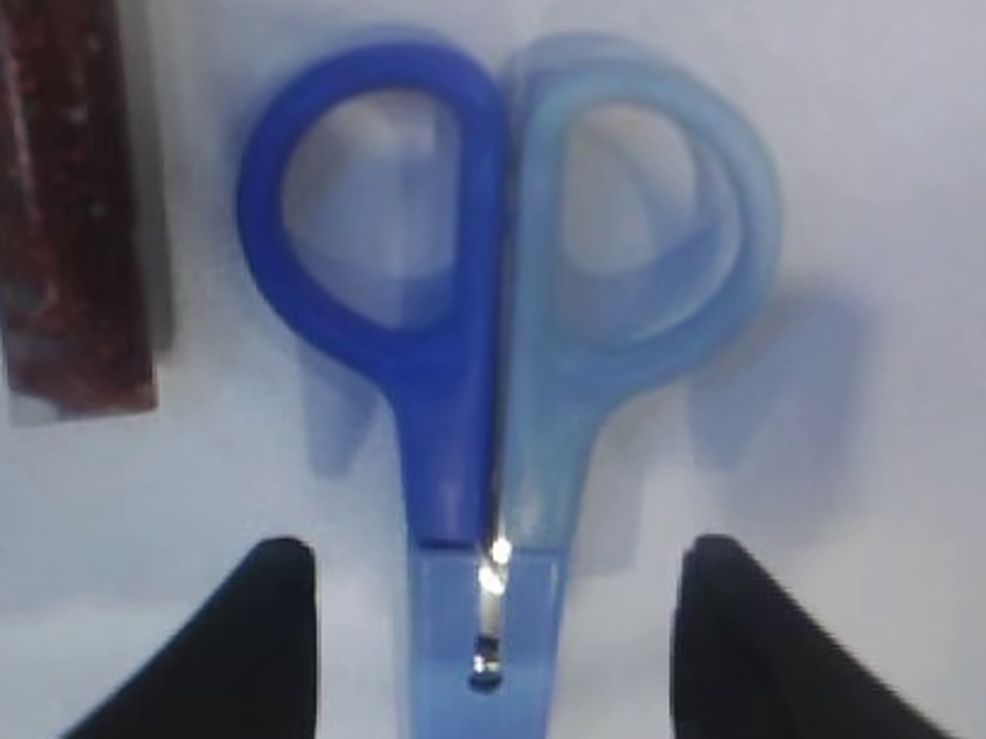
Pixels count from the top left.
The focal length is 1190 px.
Query: Scanning the photo bottom row first and moving up, which gets encountered later, the dark glitter glue stick seen at <39, 80> or the scissors seen at <496, 467>?
Result: the dark glitter glue stick
Query: Knock the scissors seen at <496, 467> into the dark glitter glue stick seen at <39, 80>: which way does the dark glitter glue stick seen at <39, 80> go on camera, left or right?
Result: left
Query: Which side edge of the image is the dark glitter glue stick seen at <39, 80> not nearer to than the scissors seen at <496, 467>, left or right?
Result: right
